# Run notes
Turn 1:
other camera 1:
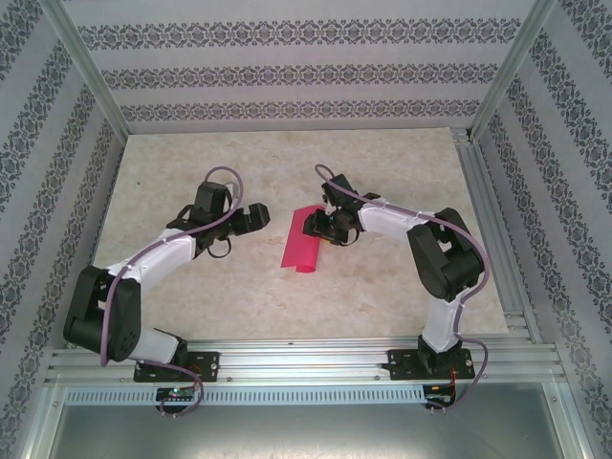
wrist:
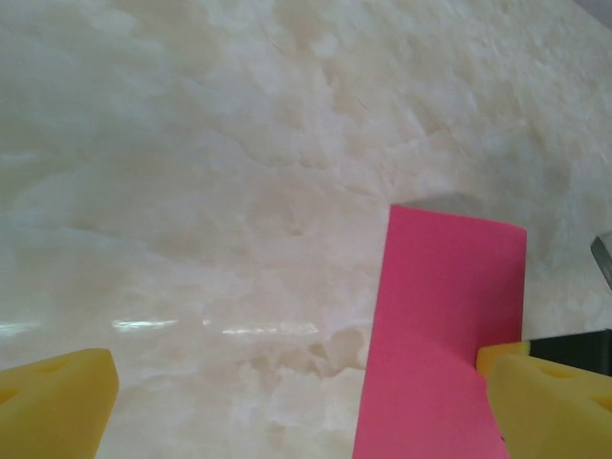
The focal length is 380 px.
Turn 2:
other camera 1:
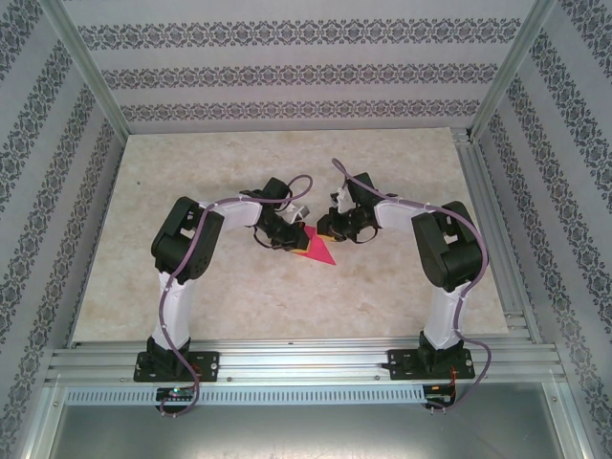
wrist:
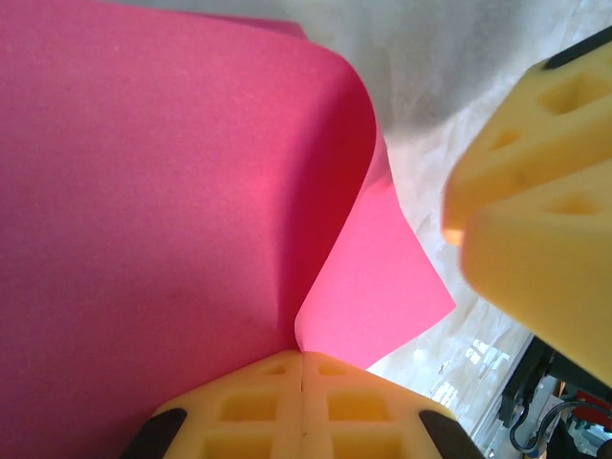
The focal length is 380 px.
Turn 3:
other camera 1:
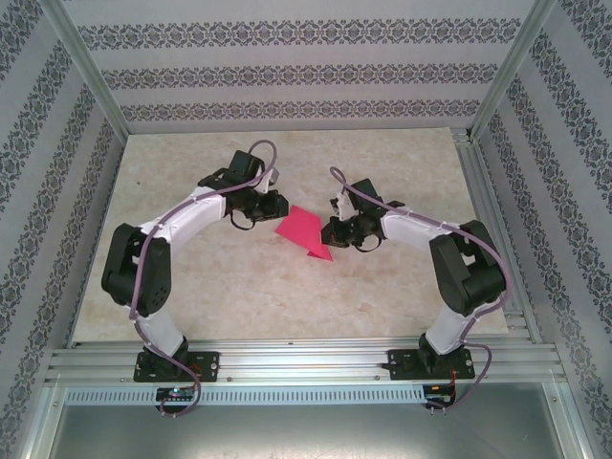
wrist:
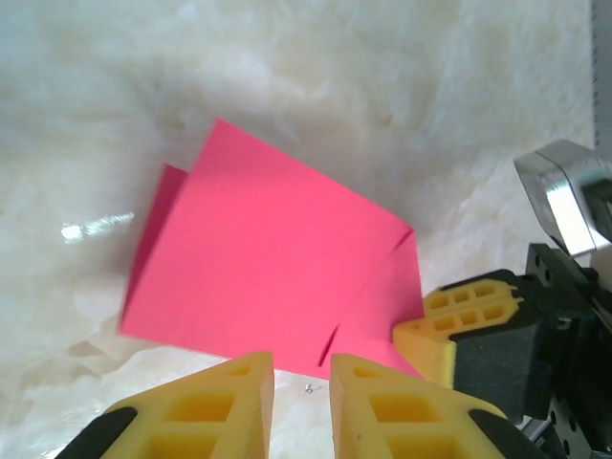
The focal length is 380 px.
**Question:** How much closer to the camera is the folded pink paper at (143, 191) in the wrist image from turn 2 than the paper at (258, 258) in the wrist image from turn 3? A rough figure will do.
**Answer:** 0.09 m

